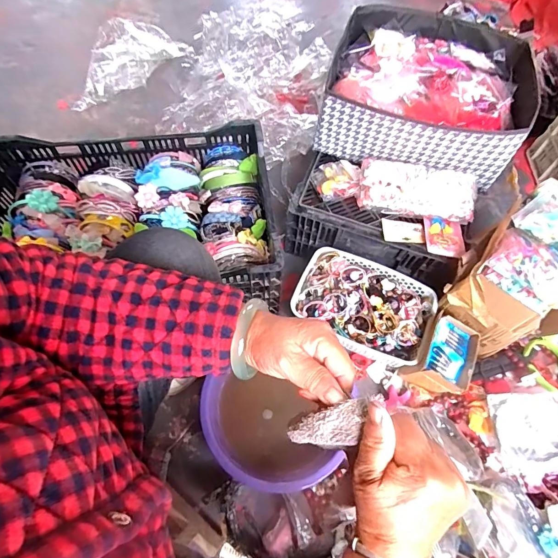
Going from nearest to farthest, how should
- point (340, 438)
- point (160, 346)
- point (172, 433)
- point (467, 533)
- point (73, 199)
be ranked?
point (340, 438), point (160, 346), point (467, 533), point (172, 433), point (73, 199)

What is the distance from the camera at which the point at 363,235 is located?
790 millimetres

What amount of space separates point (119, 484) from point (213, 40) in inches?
49.75

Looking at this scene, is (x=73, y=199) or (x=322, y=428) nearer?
(x=322, y=428)

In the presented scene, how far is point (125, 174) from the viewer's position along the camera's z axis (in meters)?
0.873

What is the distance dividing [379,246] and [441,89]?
0.342 metres

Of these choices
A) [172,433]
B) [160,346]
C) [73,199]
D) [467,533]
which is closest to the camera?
[160,346]

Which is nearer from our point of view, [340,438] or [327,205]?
[340,438]

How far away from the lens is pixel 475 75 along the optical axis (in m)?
0.765

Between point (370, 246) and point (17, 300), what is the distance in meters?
0.692

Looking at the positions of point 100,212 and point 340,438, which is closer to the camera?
point 340,438

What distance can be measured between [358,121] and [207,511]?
0.801 metres

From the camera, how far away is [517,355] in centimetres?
81.0

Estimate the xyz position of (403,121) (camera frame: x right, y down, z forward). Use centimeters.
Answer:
(23.5, -29.9, 68.6)

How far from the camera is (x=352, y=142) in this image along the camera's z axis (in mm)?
791

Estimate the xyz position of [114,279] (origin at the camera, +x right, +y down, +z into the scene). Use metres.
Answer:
(-0.147, 0.000, 0.328)

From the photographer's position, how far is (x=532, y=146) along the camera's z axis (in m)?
1.112

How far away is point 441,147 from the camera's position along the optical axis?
2.371 feet

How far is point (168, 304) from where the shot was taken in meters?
0.324

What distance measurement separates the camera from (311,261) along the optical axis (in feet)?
2.766

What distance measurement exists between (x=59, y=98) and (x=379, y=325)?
4.288 ft

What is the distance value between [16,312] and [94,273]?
66 millimetres

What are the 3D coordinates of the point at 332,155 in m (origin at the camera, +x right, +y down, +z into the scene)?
(0.126, -0.290, 0.852)
